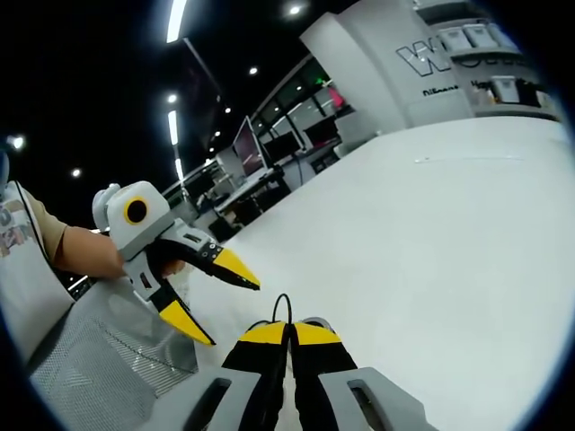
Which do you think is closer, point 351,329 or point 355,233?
point 351,329

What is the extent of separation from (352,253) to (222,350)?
20.8 cm

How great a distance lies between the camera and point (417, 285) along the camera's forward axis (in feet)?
0.46

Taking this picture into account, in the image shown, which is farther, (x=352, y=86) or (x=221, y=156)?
(x=221, y=156)

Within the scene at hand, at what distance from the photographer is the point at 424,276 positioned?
0.14 m

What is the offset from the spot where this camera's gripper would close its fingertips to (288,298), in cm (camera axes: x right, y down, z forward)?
(-0.6, 2.7, 9.7)

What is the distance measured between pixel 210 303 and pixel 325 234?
0.24 meters

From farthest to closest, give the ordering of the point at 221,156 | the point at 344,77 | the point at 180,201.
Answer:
the point at 221,156 > the point at 180,201 > the point at 344,77

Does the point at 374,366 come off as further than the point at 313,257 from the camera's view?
No

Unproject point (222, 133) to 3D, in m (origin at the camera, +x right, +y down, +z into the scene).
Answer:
(-1.597, -2.190, 3.876)

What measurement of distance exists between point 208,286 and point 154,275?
0.770ft

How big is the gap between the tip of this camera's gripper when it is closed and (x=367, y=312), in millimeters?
72

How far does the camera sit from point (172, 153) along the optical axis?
10.302 ft

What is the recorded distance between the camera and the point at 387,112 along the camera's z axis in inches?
63.81

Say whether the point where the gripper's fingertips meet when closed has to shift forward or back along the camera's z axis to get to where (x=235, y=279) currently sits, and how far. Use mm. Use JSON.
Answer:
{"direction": "forward", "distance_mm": 30}

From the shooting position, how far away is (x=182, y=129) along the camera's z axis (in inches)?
106.57

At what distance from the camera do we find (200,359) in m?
0.18

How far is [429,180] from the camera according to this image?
0.27 m

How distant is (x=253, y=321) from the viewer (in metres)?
0.21

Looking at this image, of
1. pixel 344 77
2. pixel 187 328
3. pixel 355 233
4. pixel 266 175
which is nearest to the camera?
pixel 187 328

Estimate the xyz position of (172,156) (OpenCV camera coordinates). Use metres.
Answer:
(-2.475, -1.473, 3.256)

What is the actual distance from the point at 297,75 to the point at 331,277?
3585 millimetres

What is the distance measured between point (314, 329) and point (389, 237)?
0.577ft

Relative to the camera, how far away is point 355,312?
6.21 inches

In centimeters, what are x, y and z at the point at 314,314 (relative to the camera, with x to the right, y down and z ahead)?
(2.5, 9.2, 18.1)

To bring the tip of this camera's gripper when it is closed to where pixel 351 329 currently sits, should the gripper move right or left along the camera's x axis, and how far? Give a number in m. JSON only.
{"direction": "right", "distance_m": 0.050}

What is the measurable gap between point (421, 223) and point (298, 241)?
210 millimetres
